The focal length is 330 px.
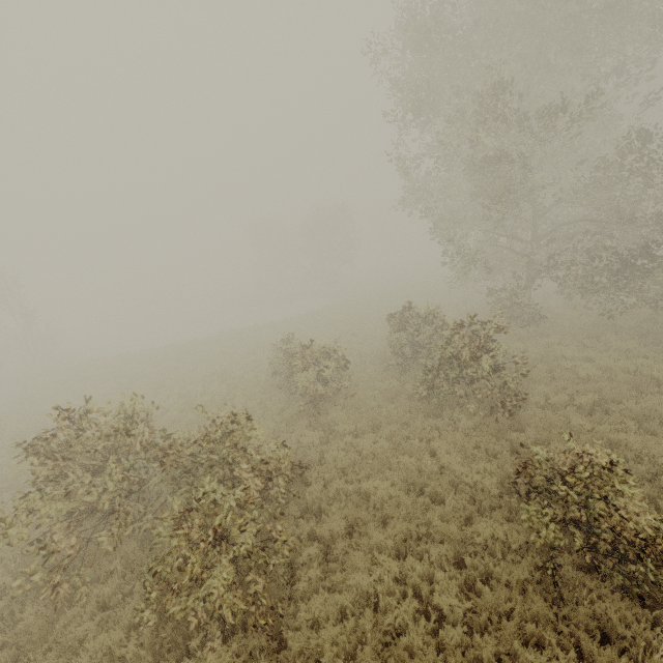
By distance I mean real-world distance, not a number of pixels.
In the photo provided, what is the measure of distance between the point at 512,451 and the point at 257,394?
9.72 metres

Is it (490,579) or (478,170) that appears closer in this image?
(490,579)

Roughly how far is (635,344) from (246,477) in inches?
578

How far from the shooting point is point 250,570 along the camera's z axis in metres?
5.74

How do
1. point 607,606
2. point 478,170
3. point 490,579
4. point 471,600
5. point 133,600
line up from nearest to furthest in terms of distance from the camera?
point 607,606 → point 471,600 → point 490,579 → point 133,600 → point 478,170

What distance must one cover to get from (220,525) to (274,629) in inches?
65.7

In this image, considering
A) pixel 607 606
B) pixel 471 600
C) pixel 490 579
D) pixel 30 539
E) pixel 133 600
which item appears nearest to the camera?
pixel 607 606

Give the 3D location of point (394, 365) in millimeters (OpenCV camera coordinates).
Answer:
(2638, 1417, 13953)

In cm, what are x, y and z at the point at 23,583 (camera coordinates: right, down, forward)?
(-563, 461, 606)

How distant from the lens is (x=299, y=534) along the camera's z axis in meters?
6.91

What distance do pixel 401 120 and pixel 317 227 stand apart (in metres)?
25.6

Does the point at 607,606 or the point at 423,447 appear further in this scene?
the point at 423,447

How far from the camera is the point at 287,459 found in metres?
7.70

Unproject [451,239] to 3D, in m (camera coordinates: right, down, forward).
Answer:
(5.58, -4.28, 15.46)

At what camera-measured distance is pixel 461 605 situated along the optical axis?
488 centimetres

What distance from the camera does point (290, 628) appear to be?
5.22 metres

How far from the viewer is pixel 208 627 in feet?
17.0

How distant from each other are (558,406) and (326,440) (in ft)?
22.8

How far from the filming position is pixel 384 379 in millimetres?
13195

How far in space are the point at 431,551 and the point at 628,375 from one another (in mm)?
9217

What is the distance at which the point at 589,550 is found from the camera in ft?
16.9

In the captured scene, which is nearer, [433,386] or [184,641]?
[184,641]

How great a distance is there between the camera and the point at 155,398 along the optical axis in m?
15.8
